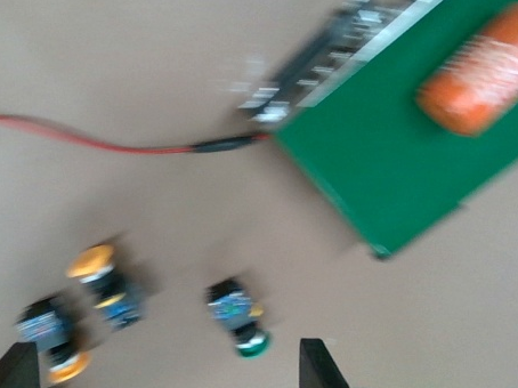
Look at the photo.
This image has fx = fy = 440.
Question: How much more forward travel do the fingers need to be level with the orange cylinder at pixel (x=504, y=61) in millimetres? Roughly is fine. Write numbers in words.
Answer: One hundred forty-six millimetres

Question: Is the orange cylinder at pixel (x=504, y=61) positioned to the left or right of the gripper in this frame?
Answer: Right

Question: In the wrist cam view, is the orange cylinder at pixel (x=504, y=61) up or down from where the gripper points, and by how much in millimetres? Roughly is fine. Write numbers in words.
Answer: Up: one hundred thirty-three millimetres

